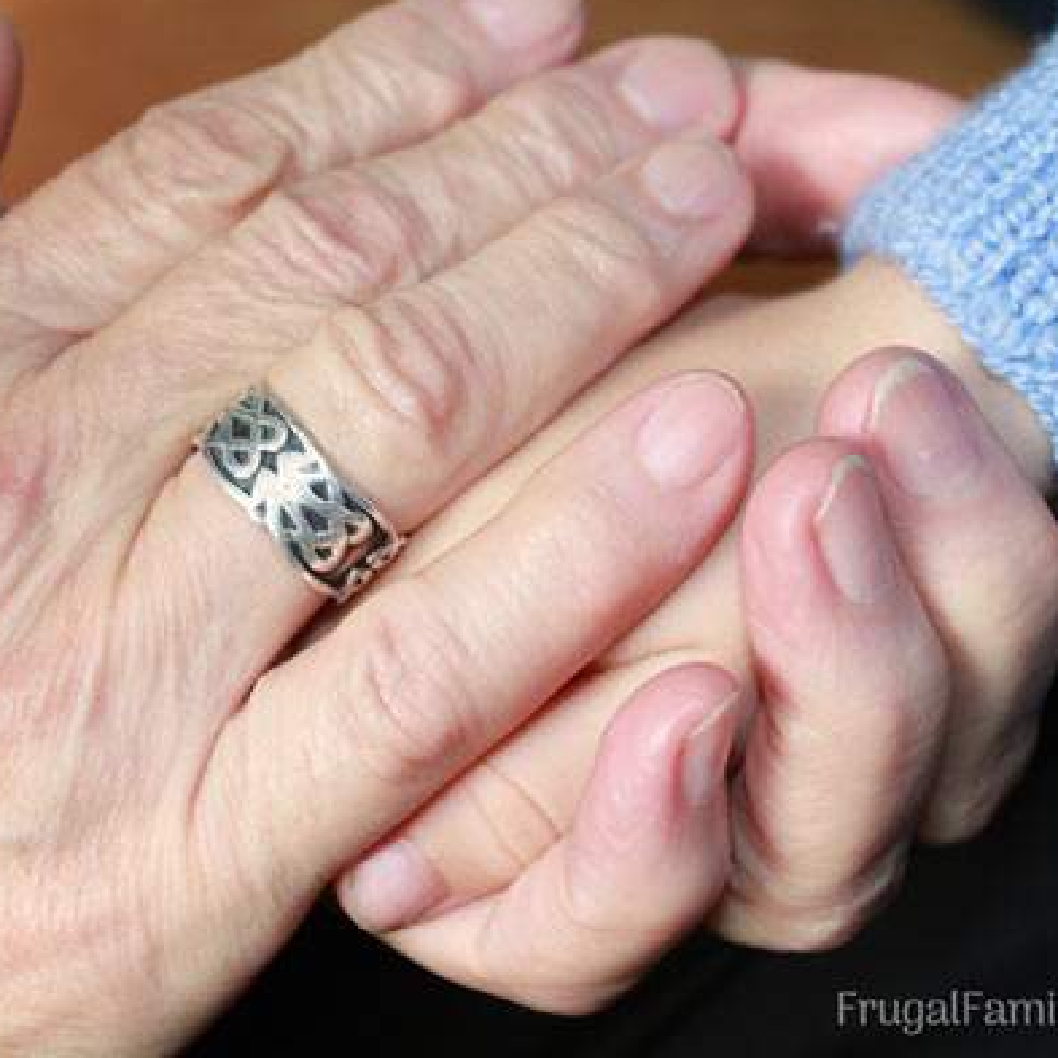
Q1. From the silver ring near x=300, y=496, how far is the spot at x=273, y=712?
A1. approx 2cm

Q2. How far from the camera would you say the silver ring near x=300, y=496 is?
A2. It's 27cm away.

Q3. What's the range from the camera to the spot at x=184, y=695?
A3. About 27cm from the camera.

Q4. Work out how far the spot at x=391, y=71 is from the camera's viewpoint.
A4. Estimated at 31cm.

